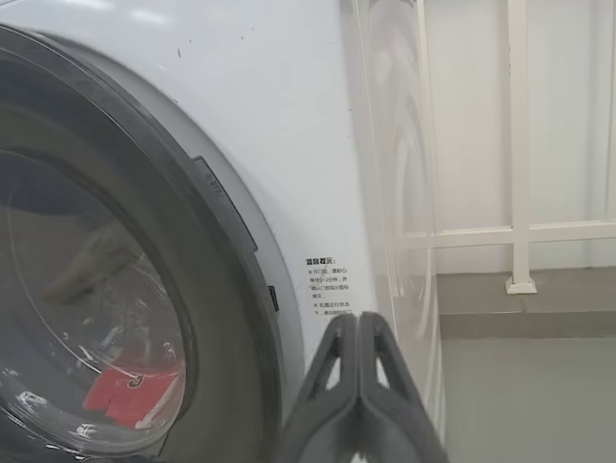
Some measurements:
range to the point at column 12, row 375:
0.512 m
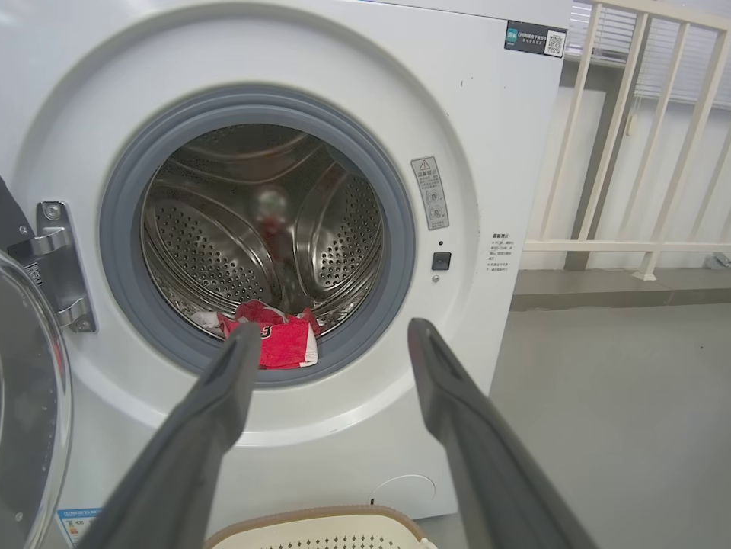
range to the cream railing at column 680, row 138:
1.634 m
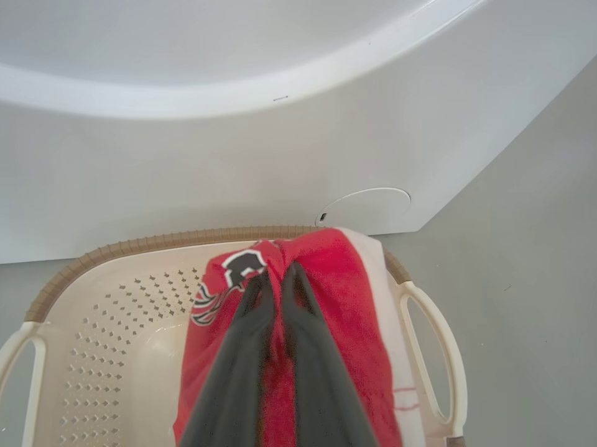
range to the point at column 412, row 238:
0.484 m
